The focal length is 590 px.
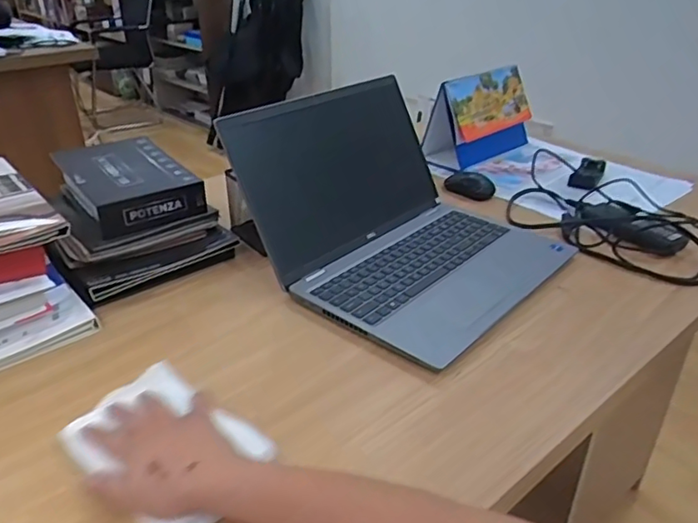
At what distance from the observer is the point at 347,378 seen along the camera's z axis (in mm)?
665

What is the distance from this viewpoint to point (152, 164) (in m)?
0.835

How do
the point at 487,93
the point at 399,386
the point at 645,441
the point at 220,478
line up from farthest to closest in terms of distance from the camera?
the point at 645,441
the point at 487,93
the point at 399,386
the point at 220,478

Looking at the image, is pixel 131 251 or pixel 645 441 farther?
pixel 645 441

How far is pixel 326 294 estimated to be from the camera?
719 mm

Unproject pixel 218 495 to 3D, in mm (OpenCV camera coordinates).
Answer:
(-96, 172, 433)

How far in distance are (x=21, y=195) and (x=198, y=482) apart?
17.83 inches

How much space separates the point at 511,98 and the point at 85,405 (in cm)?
92.2

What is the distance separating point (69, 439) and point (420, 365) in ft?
1.132

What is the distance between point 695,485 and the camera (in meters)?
1.459

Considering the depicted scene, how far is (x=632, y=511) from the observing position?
1.395 m

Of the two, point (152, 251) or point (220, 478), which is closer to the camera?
point (220, 478)

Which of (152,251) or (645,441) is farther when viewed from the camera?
(645,441)

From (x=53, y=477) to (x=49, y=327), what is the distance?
0.207 metres

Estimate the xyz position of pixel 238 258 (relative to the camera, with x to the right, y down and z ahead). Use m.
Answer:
(-0.155, -0.004, 0.827)

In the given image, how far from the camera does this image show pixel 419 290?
74.7 cm

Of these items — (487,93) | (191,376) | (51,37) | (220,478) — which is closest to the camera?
(220,478)

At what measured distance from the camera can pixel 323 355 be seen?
2.219 ft

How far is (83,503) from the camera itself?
47.5cm

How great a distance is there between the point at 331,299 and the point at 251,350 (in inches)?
4.45

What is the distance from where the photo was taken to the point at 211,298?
74.3 centimetres

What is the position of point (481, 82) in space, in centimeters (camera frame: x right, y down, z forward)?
(24.9, -33.6, 109.8)

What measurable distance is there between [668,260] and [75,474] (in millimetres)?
780
